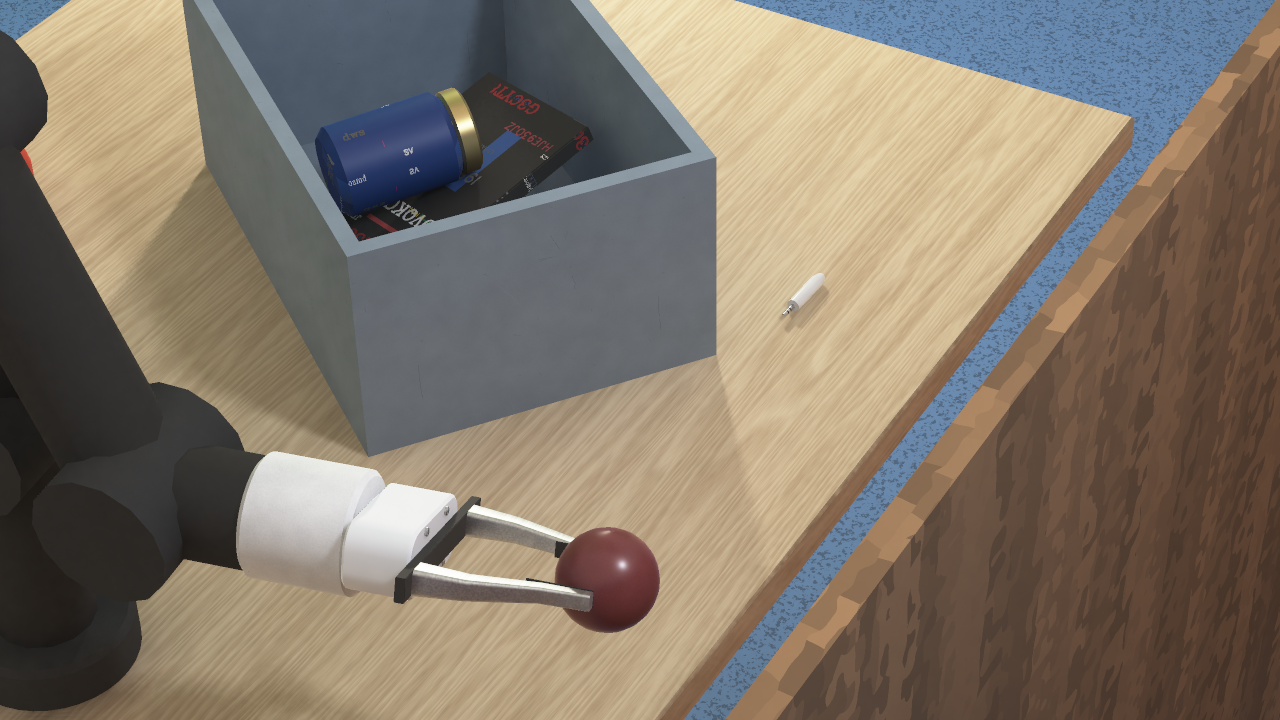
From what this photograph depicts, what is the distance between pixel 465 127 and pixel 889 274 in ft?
1.089

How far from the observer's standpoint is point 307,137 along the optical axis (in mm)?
2161

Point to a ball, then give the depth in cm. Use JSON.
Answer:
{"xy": [610, 578], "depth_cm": 146.5}

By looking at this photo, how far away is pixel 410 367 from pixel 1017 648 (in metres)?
0.492

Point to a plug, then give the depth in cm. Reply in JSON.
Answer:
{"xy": [804, 293], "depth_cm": 199.6}

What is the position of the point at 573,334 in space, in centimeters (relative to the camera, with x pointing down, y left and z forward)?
(-1.7, 4.5, 189.2)

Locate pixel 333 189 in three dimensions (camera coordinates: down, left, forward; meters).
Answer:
(-0.120, 0.215, 1.949)

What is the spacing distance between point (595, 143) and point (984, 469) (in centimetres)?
71.5

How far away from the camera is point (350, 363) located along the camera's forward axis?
1852 millimetres

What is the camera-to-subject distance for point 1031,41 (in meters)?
3.565

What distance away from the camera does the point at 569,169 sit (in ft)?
6.955

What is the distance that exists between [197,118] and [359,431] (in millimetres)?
428

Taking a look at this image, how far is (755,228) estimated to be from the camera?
2.073 meters

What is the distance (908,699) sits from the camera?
4.605ft

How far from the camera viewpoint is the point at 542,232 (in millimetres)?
1827

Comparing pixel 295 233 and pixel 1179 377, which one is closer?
pixel 1179 377

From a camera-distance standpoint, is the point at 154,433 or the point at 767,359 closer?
the point at 154,433

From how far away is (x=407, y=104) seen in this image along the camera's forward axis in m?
1.943

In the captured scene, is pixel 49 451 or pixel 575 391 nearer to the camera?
pixel 49 451
